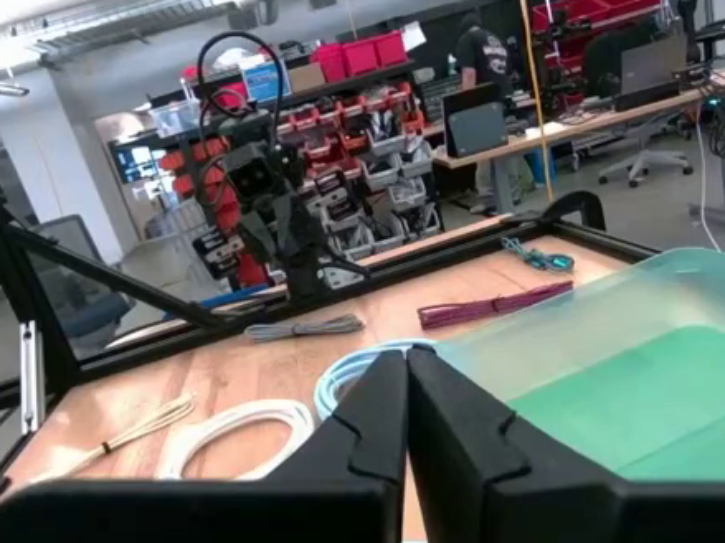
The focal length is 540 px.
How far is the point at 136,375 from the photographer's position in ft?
2.344

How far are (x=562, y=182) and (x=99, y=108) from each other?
4.144 m

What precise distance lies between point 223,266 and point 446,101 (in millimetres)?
1912

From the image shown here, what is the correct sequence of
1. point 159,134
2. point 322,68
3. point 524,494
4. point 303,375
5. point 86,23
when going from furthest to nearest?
point 86,23, point 159,134, point 322,68, point 303,375, point 524,494

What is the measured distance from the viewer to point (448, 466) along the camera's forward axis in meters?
0.073

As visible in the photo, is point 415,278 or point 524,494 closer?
point 524,494

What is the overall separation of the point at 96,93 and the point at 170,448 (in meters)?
5.326

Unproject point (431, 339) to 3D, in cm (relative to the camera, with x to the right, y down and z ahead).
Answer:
(7.4, 7.3, 57.7)

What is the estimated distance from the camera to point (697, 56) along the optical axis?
2.799 meters

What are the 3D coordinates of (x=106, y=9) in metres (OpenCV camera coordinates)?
(-2.133, -2.186, 4.396)

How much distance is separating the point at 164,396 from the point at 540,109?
7.533 ft

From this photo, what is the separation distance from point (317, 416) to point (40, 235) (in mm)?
466

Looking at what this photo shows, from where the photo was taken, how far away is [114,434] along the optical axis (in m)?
0.561

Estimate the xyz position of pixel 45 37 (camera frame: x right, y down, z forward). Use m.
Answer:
(-2.734, -2.021, 4.530)

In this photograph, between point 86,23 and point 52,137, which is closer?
point 86,23

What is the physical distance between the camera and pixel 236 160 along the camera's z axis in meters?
0.579

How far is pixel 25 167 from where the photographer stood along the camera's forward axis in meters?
4.969

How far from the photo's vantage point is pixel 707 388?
0.376 m

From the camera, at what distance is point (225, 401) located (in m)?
0.567

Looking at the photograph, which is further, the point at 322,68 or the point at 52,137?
the point at 52,137

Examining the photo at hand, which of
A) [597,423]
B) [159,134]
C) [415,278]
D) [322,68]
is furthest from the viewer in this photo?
[159,134]

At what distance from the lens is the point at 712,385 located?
1.240ft

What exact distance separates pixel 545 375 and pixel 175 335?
1.778 ft
